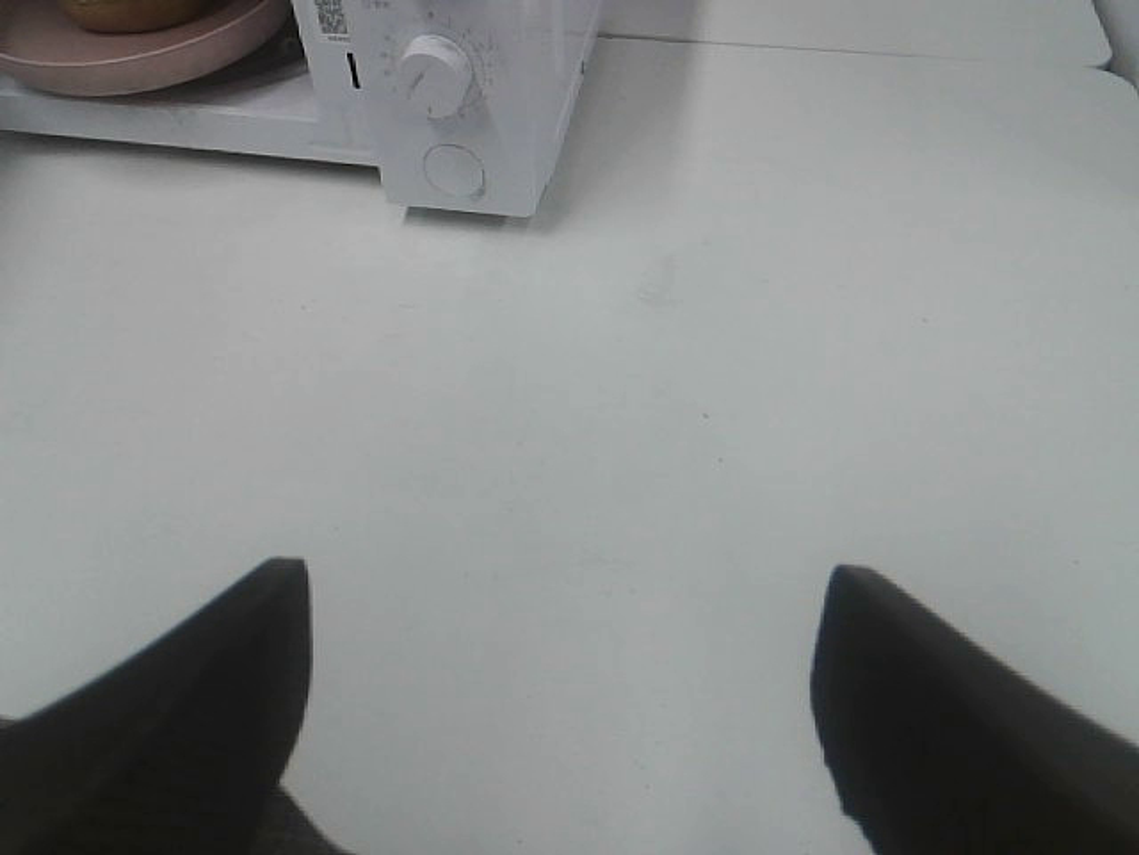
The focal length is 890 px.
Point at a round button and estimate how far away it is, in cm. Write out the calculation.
Position in the image: (433, 75)
Opposite edges: (417, 109), (452, 41)
Size in the image = sqrt((452 - 417)**2 + (109 - 41)**2) = 76 px
Physical size ~ 3.8 cm
Depth = focal length * physical size / size in the image = 890 * 3.8 / 76 = 44.5 cm
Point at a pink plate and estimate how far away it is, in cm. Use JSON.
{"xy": [171, 52], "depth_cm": 53.4}
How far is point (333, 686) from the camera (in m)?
0.36
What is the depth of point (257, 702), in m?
0.10
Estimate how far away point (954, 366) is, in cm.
46.1
